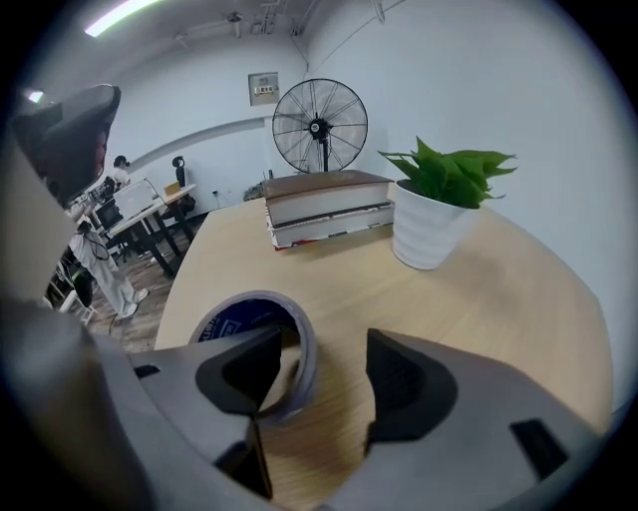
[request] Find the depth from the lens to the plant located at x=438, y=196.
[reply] 5.8 inches or so.
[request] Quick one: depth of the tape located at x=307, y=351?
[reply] It's 3.0 inches away.
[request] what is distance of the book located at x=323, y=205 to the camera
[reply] The camera is 8.6 inches from the book located at x=323, y=205.
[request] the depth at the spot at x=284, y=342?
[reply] I'd estimate 4.8 inches.
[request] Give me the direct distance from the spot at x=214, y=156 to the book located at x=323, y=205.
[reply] It's about 108.4 inches.
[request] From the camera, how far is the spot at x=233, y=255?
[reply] Close to 8.8 inches.
